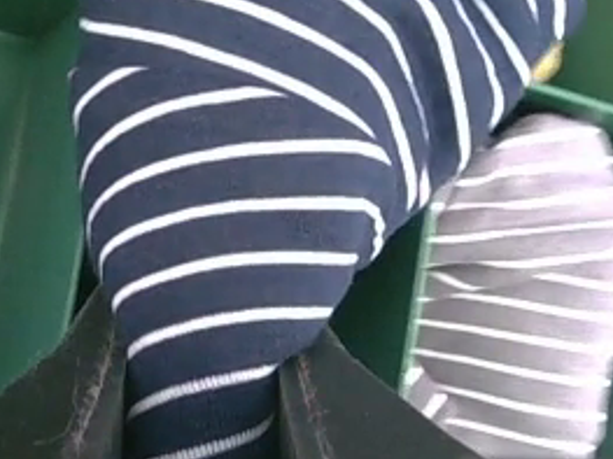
Q1. How far from the camera would you say point (416, 252) is?
1. 3.5 cm 2. 16.6 cm 3. 5.9 cm 4. 9.9 cm
A1. 2. 16.6 cm

Q2. How far does point (371, 380) sit from point (12, 36)?
1. 7.2 cm 2. 12.3 cm
A2. 2. 12.3 cm

Q3. Please determine whether point (513, 152) is closer to the camera than point (371, 380).
1. Yes 2. No
A3. 2. No

Q4. how far between point (416, 252) and point (539, 320)
1. 3.2 cm 2. 6.8 cm 3. 1.5 cm 4. 0.7 cm
A4. 1. 3.2 cm

Q5. Could you estimate how much farther point (539, 320) is from the camera than point (127, 385)?
1. 7.9 cm 2. 4.9 cm
A5. 1. 7.9 cm

Q6. Point (189, 299): less than 5 cm from camera?
1. Yes 2. No
A6. 2. No

